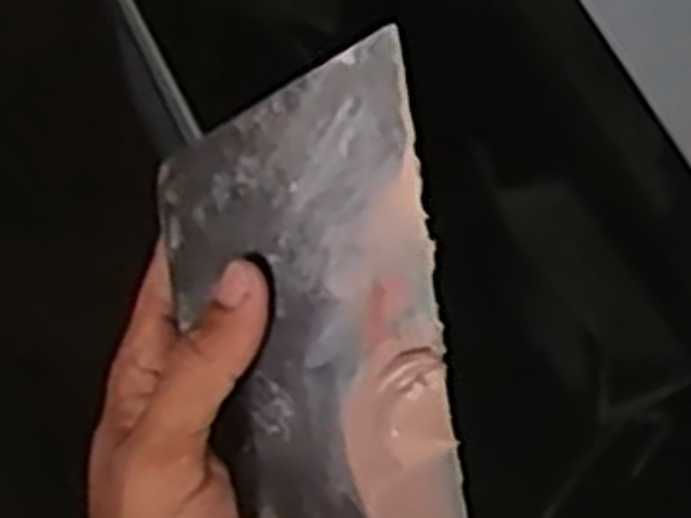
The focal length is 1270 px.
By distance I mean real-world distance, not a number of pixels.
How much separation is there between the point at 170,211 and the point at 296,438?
0.087 m

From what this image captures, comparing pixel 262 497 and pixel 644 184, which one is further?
pixel 644 184

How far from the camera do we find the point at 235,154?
39.7cm

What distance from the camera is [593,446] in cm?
206.4

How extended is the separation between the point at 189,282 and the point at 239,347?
41mm

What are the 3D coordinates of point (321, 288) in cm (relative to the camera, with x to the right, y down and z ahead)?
(-0.7, 0.9, 37.8)

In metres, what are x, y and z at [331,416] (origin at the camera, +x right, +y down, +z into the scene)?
(-0.004, 0.046, 0.371)

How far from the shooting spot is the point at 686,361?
6.604ft

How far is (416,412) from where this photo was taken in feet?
1.145

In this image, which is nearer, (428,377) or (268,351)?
(428,377)

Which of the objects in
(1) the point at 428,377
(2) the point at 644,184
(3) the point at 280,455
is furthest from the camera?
(2) the point at 644,184

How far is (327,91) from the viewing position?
37.8 centimetres

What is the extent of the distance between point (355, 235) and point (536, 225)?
5.481ft

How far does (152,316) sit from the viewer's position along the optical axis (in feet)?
1.351

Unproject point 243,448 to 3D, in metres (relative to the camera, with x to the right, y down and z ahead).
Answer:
(-0.031, 0.058, 0.392)

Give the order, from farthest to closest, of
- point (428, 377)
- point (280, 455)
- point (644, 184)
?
point (644, 184), point (280, 455), point (428, 377)

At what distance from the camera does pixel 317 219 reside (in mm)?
379

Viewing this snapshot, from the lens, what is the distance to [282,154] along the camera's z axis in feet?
1.279

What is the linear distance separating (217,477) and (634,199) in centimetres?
166.7

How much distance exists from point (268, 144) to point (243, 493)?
10.7 cm

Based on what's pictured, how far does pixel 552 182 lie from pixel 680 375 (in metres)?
0.372

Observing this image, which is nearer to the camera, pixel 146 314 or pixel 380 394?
pixel 380 394

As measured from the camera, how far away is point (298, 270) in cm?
38.3
